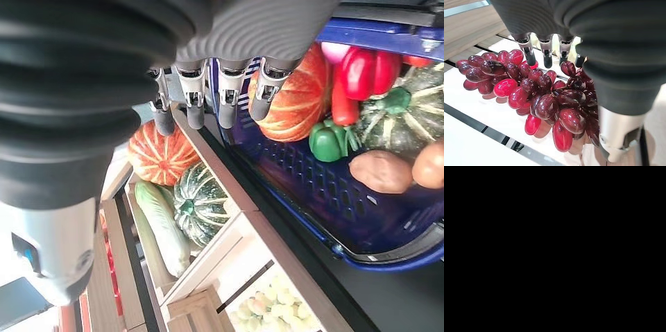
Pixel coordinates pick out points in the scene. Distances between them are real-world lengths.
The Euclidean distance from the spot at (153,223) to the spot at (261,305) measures 14.2 in.
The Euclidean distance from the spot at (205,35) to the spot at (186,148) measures 21.7 in.
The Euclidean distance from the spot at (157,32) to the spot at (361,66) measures 14.7 in.
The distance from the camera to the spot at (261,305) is 21.1 in.
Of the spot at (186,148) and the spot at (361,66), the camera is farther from the spot at (186,148).
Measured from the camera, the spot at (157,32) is 2.1 in away.
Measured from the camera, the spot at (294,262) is 14.4 in away.
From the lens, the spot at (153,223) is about 25.7 in away.
